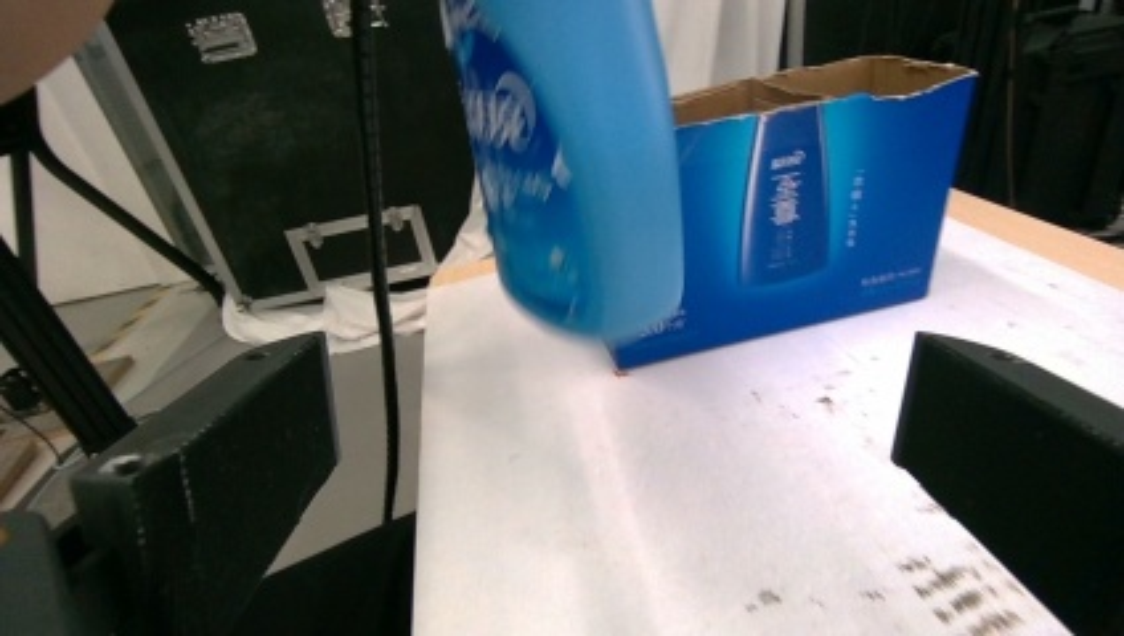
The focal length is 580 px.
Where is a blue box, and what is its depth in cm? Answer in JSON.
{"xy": [820, 147], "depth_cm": 35.5}
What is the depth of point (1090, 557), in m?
0.065
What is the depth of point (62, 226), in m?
2.522
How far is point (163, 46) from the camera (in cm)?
155.2
